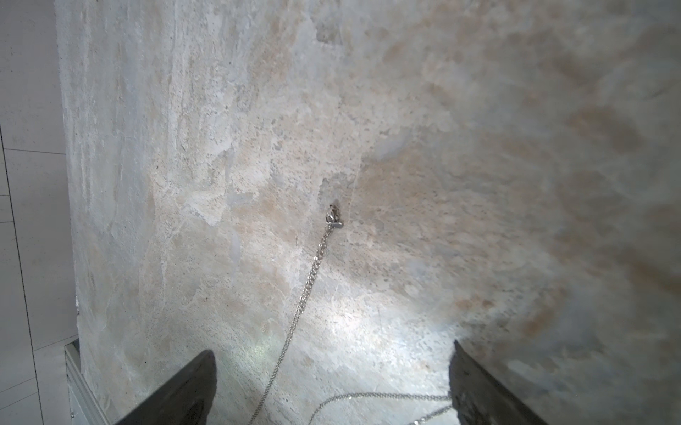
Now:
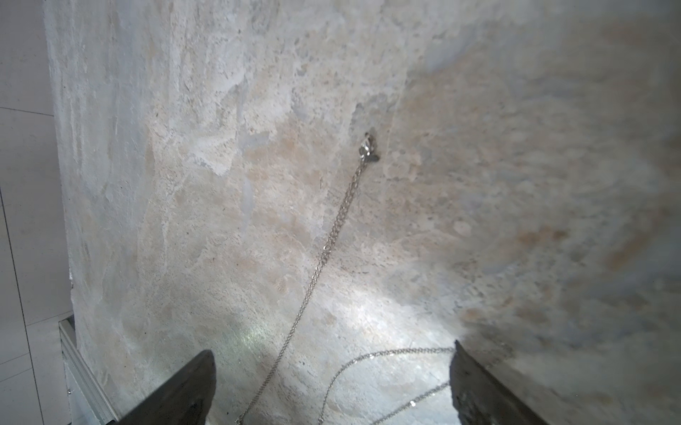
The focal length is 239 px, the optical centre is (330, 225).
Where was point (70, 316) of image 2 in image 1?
[75, 340]
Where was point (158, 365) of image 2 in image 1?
hidden
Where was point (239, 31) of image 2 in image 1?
[227, 107]
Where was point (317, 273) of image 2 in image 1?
[296, 320]
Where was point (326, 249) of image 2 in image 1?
[302, 298]
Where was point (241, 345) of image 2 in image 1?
[232, 380]
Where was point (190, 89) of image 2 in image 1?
[186, 149]
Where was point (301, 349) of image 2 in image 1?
[284, 386]
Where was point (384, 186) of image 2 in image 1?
[348, 249]
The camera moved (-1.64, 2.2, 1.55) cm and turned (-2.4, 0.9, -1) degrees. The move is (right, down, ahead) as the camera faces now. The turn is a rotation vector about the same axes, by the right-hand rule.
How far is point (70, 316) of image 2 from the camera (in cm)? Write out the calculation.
Match in image 1: (75, 340)
Lens distortion: small, but non-square pixels can throw off triangulation
Depth by eye: about 47.0 cm
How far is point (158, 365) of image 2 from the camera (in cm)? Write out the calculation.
Match in image 1: hidden, so can't triangulate
Depth by eye: about 25.6 cm
